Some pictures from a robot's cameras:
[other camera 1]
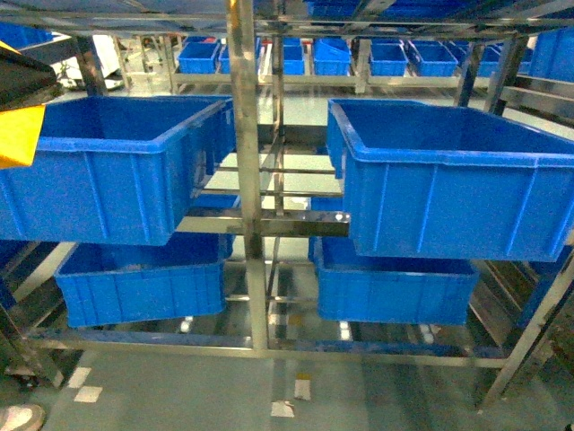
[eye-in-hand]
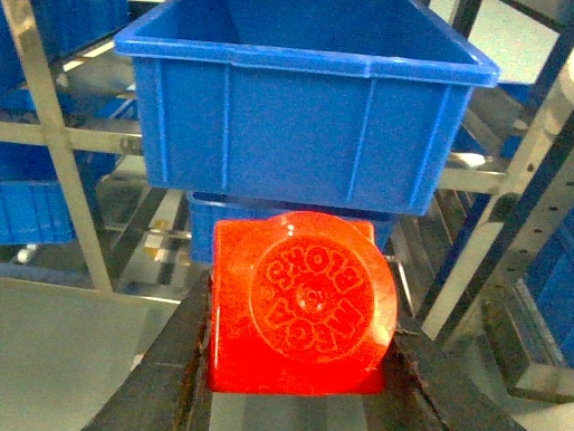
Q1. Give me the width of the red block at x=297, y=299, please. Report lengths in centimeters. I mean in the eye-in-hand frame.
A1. 3.1

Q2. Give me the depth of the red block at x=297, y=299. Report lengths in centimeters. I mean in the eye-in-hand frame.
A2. 7.6

